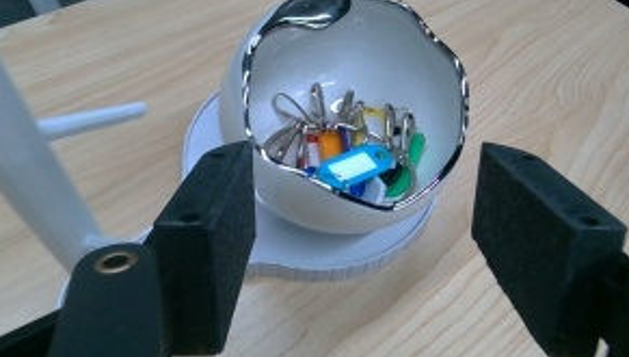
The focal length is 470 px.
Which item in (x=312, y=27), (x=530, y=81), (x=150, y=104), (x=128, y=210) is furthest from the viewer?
(x=530, y=81)

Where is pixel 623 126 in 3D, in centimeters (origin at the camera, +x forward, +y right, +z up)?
(36.7, 24.6, 4.1)

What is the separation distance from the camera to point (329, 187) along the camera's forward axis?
208 millimetres

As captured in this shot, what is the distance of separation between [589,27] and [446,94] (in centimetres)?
26.9

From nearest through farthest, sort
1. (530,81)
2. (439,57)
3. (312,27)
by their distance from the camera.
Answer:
(312,27) < (439,57) < (530,81)

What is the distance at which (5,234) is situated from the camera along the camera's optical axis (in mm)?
273

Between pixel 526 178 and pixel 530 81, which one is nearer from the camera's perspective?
pixel 526 178

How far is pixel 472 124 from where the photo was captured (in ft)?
1.157

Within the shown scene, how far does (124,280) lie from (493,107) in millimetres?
352

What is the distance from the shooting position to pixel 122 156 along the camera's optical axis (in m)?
0.310

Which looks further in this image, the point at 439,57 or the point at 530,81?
the point at 530,81

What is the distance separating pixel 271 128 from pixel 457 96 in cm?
11.4

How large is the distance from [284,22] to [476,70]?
0.225m

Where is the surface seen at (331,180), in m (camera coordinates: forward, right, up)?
(0.262, 0.010, -0.001)

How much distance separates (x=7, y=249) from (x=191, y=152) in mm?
116

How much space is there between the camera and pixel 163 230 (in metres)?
0.072

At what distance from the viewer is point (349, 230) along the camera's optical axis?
0.239 m

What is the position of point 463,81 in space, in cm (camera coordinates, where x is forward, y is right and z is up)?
(25.4, 8.2, 5.4)

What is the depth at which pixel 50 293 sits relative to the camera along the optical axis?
0.257 m

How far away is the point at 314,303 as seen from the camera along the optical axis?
267mm

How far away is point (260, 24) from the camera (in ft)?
0.726

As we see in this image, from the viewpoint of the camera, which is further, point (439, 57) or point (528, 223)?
point (439, 57)

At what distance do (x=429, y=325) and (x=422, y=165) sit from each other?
3.55 inches
